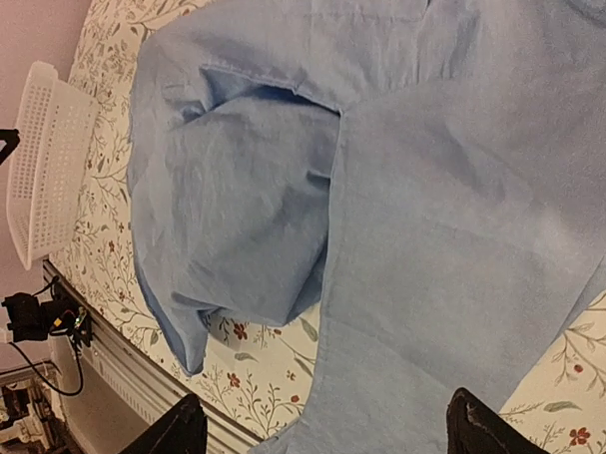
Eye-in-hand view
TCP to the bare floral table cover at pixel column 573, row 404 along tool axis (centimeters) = 5.3
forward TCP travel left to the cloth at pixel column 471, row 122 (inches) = 5.6
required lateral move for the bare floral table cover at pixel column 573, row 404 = right
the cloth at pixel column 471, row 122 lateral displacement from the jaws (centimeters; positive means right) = +9.4
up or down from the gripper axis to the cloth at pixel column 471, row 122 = up
